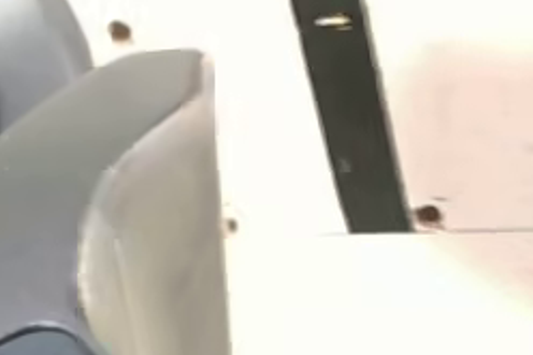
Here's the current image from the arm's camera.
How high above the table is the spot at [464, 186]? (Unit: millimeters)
0 mm
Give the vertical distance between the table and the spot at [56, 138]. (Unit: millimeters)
134 mm
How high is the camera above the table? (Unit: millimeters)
204 mm
